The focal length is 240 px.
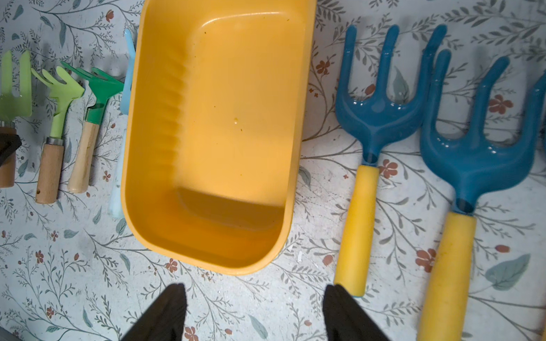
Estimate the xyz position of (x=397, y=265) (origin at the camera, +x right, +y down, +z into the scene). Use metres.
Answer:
(0.108, 0.077, 0.216)

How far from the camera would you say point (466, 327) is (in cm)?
20.3

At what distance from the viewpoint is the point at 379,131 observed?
0.694ft

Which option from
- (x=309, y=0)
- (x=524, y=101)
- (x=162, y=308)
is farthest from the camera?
(x=524, y=101)

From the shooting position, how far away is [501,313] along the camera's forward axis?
19.7cm

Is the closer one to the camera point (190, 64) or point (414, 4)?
point (414, 4)

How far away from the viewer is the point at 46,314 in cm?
34.0

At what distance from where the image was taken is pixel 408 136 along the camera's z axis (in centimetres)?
20.5

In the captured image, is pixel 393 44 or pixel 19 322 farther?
pixel 19 322

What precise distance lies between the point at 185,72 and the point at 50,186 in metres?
0.264

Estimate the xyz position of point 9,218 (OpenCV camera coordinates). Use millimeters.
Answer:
(-446, 76, 370)

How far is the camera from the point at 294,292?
24.0 centimetres

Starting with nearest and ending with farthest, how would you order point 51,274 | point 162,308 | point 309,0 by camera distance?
point 162,308 < point 309,0 < point 51,274

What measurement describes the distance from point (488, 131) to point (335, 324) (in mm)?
204

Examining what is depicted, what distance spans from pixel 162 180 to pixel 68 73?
24.9 cm

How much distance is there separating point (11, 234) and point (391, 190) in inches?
22.46

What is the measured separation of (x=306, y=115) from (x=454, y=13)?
14.5 cm

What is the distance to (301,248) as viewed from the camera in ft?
0.784

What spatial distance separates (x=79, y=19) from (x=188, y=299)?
16.20 inches

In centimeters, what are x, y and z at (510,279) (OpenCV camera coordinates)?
(18.1, 7.7, 19.6)

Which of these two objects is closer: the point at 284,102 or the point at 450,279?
the point at 450,279

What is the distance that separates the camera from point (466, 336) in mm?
203

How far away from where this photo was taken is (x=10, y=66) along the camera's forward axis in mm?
340
